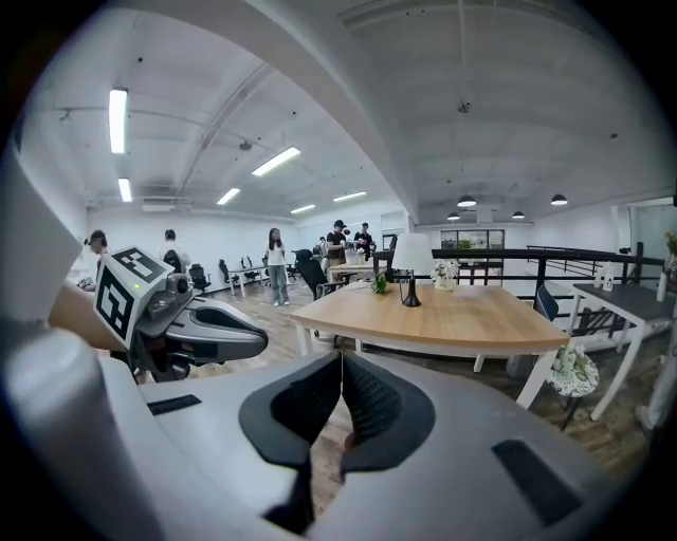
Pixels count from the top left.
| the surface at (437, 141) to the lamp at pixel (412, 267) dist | 4.323 m |
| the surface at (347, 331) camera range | 0.667 m |
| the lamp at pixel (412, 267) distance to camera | 0.715 m |
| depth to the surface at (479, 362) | 1.012 m |
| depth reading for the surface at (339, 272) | 2.733 m |
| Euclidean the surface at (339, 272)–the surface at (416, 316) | 2.097 m |
